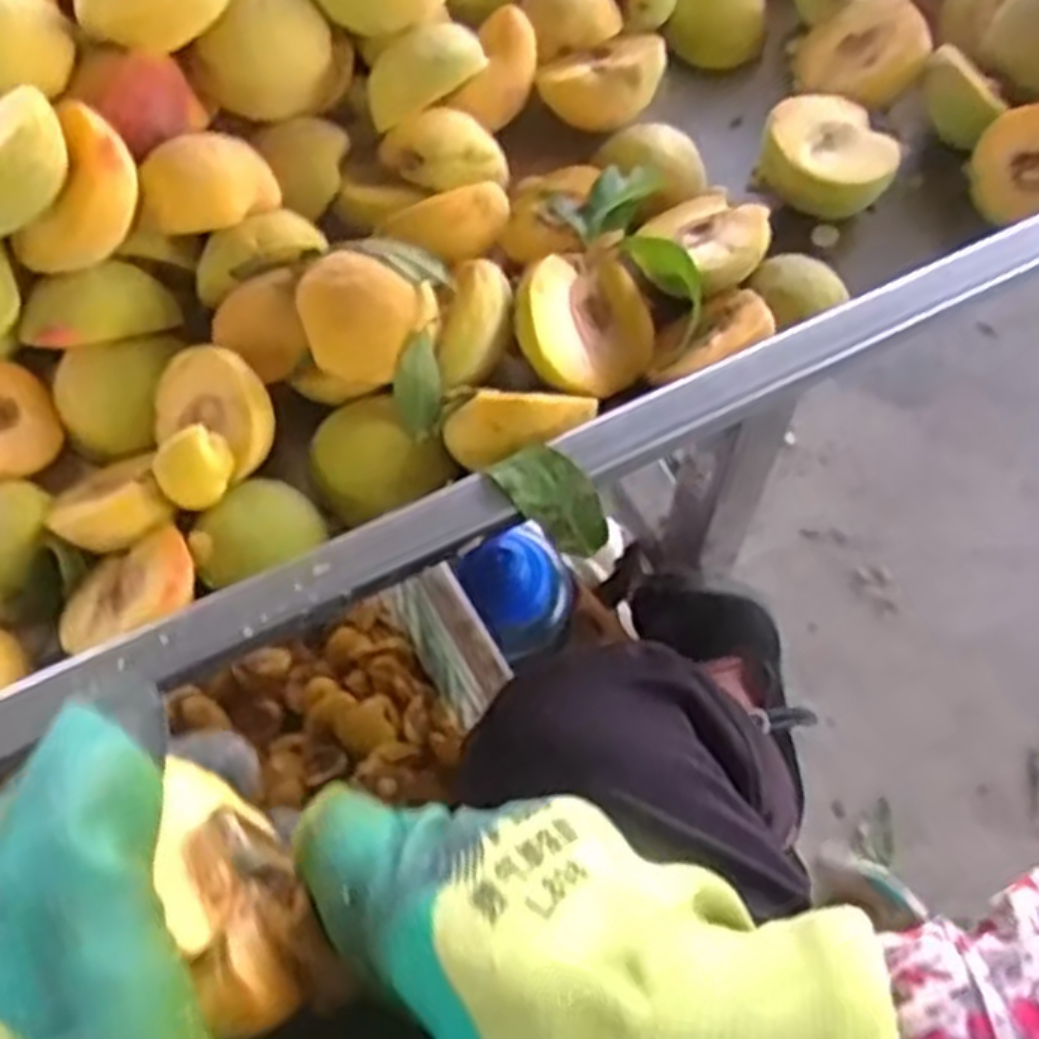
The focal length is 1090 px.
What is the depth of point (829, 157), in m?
0.518
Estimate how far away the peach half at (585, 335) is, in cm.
48.4
